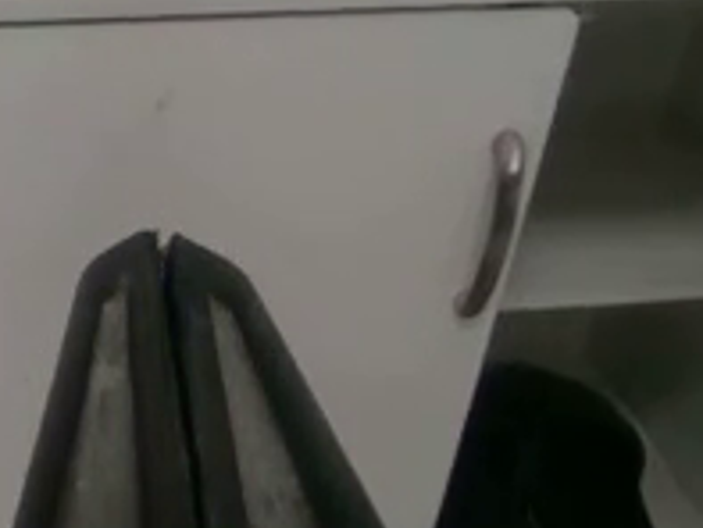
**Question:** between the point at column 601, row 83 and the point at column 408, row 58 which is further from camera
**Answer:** the point at column 601, row 83

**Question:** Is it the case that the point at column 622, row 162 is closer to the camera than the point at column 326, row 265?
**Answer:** nope

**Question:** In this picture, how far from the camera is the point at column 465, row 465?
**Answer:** approximately 91.9 cm

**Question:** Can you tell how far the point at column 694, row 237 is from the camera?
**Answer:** approximately 84.9 cm

